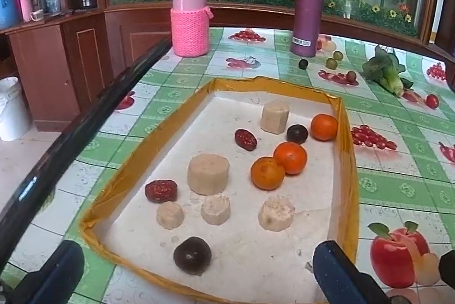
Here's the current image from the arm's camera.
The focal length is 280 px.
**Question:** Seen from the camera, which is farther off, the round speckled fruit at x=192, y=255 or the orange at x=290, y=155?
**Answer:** The orange

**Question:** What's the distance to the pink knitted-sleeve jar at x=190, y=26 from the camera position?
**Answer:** 50.1 cm

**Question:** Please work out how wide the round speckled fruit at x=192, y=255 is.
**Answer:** 2.7 cm

